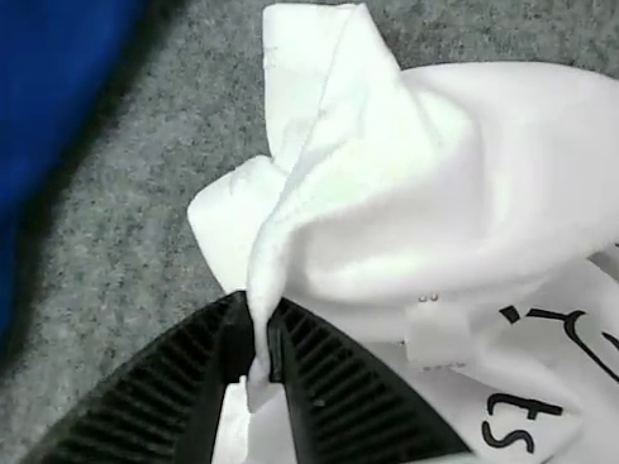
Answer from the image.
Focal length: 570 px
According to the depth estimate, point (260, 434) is 14.8 cm from the camera.
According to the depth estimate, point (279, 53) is 16.4 cm from the camera.
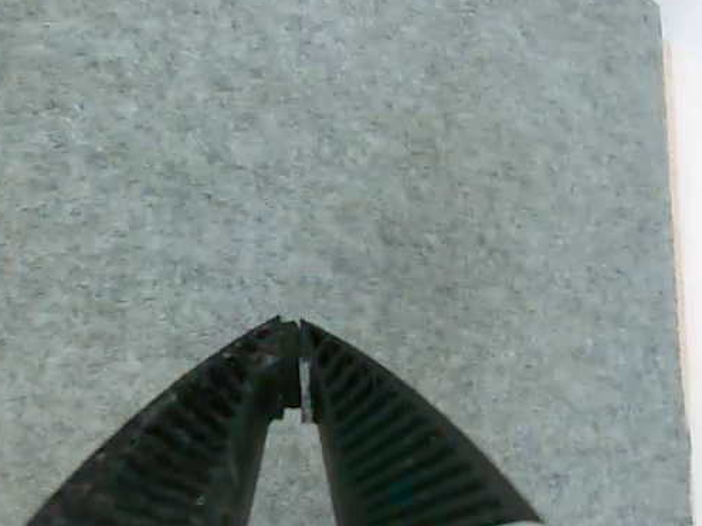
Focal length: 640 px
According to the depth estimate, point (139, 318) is 26.6 cm from the camera.
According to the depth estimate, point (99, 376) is 25.5 cm from the camera.
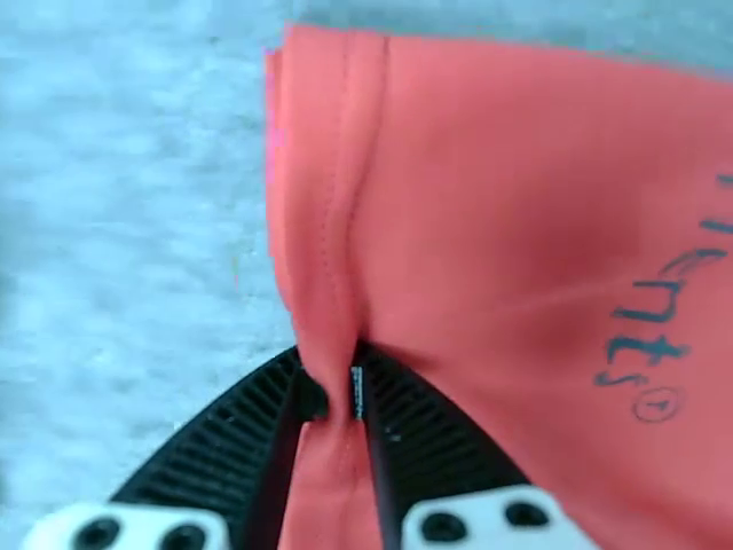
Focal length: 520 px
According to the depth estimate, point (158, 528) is 7.2 cm from the camera.
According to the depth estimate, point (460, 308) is 13.1 cm from the camera.
